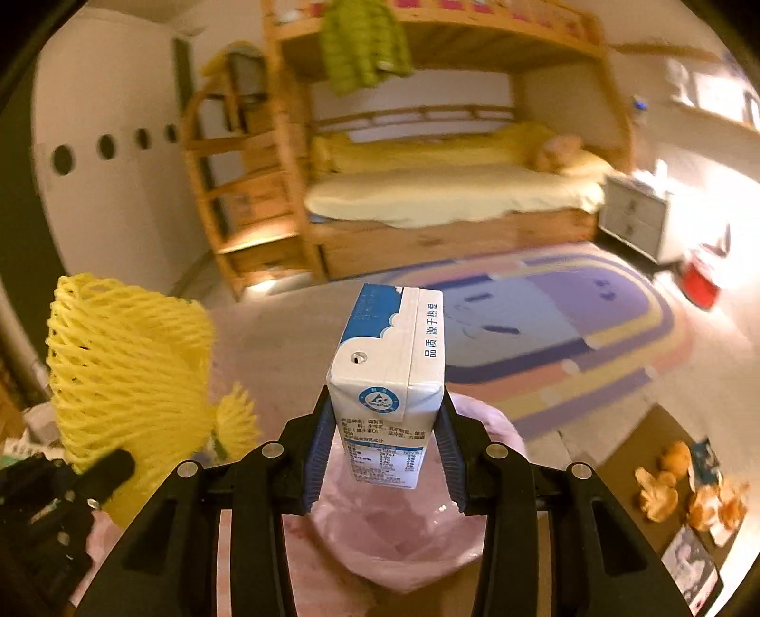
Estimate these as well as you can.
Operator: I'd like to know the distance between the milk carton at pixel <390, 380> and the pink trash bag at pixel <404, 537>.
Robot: 331 mm.
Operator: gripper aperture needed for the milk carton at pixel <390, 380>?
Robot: 40 mm.
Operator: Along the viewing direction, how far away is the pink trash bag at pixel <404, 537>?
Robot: 304 mm.
